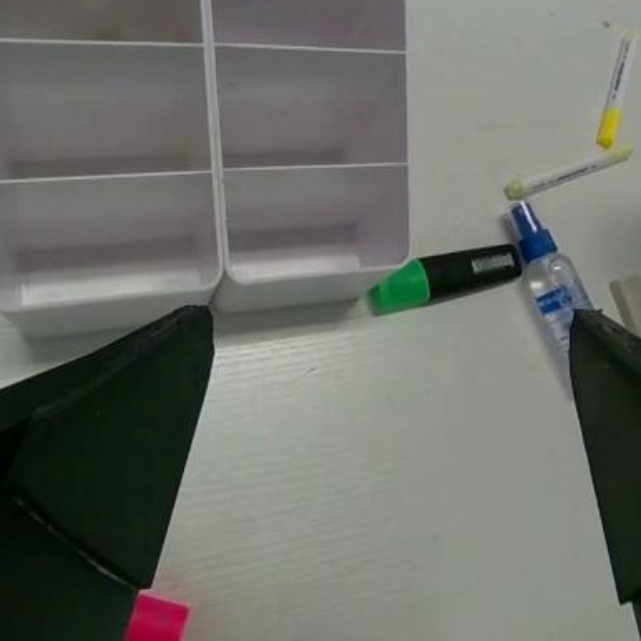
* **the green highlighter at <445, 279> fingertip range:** 0.255 m
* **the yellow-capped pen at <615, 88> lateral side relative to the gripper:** right
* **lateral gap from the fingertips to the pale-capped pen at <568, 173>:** right 0.120 m
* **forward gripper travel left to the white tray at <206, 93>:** 0.151 m
